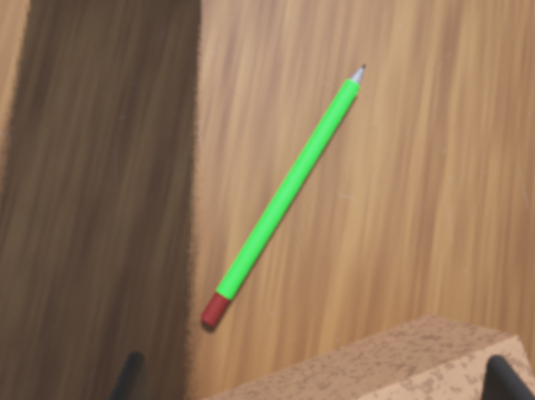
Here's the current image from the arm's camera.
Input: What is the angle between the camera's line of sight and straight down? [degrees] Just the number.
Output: 10
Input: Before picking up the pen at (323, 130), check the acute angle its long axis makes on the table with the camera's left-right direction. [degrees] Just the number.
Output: 59
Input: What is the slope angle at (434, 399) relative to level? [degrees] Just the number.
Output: 0
